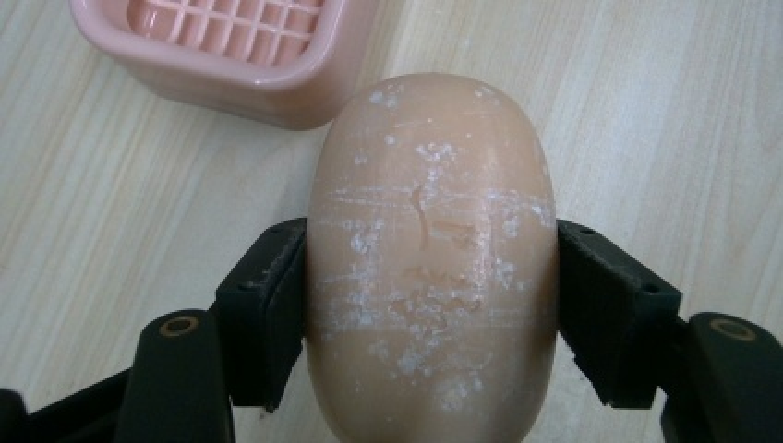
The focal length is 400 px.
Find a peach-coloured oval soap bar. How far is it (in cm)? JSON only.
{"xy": [433, 235], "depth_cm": 7.5}
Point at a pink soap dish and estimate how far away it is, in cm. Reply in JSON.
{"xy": [257, 59], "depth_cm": 13.0}
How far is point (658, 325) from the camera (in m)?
0.07
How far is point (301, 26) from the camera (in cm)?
12.8
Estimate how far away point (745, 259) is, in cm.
14.3
